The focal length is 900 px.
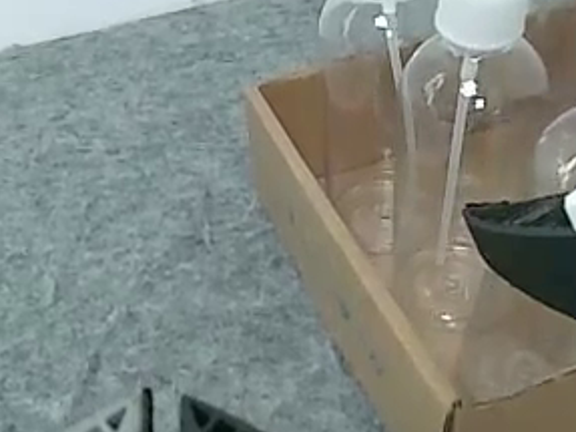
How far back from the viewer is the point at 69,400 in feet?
0.90

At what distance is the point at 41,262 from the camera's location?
1.041 feet

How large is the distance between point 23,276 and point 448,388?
0.548 ft

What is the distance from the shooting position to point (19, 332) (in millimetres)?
295

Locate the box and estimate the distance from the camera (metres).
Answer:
(556,420), 0.227 metres

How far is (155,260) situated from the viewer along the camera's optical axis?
0.31m

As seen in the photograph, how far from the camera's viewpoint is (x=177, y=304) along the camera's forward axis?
0.979 ft

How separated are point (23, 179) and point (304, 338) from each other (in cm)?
13.7

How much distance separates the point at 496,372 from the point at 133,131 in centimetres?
17.6

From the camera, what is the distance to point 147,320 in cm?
29.5

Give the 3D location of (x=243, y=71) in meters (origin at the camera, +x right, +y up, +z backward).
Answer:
(-0.019, 0.062, -0.391)

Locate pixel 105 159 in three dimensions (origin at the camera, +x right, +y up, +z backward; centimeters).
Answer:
(-7.2, 2.2, -35.5)

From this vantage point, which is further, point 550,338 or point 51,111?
point 51,111

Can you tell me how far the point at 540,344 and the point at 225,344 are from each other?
0.317 feet

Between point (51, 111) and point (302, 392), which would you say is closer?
point (302, 392)

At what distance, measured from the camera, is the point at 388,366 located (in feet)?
0.79

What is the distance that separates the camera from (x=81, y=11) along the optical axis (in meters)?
0.46
